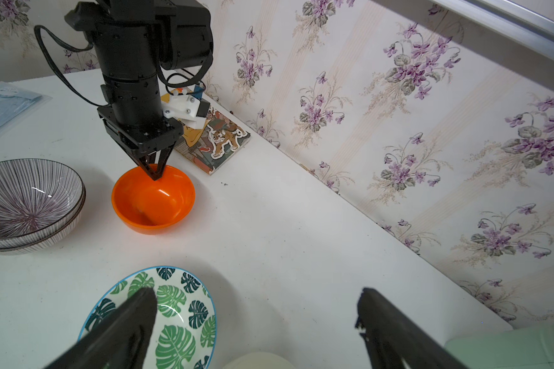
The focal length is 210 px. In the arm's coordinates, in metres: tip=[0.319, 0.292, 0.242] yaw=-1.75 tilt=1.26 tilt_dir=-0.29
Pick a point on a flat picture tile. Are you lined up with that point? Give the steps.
Flat picture tile: pixel (213, 137)
Where the gripper would land if lowered vertically: (201, 357)
Error right in the image ≈ -0.033 m (measured parallel to the ground, though from here the point appears right of the landing spot)
Error up in the image ≈ 0.389 m
Image right, in the arm's axes = (cos(yaw), sin(yaw)) = (cos(-1.75), sin(-1.75)) = (-0.178, -0.984)
Image up, in the arm's axes = (-sin(yaw), cos(yaw)) = (0.984, -0.178)
Move = error right × image right + error up × image up = -0.033 × (-0.178, -0.984) + 0.389 × (0.984, -0.178) = (0.389, -0.037) m
Target = tip + move = (0.319, 0.292) + (0.389, -0.037) = (0.708, 0.255) m
Distance to move = √(0.389² + (-0.037)²) = 0.391 m
Lined up (within 0.02 m)? 0.391 ≥ 0.02, so no
